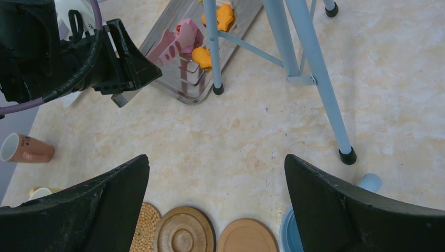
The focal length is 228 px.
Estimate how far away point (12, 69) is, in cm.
22.7
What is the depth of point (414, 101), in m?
0.30
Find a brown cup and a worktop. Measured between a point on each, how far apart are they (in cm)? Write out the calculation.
Brown cup: pixel (26, 149), depth ≈ 53.0 cm
Worktop: pixel (251, 137), depth ≈ 37.9 cm
Difference in the image plane ≈ 51.4 cm
Depth difference = 53.0 - 37.9 = 15.1 cm
Total distance = √(difference in the image plane² + depth difference²) = √(51.4² + 15.1²) = 53.6 cm
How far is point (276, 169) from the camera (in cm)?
34.6
